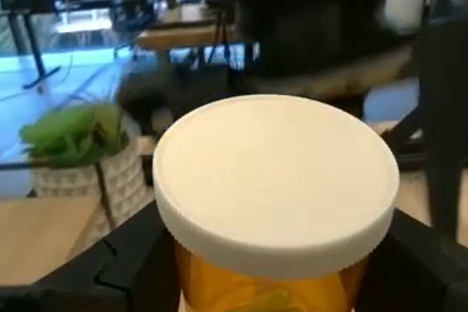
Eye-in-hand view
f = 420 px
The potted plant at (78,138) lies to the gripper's left.
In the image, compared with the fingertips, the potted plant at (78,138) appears higher.
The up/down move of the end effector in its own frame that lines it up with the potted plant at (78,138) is 11.3 cm down.
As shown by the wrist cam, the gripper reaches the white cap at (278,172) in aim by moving up.
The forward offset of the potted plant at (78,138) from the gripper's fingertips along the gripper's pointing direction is 35.2 cm.
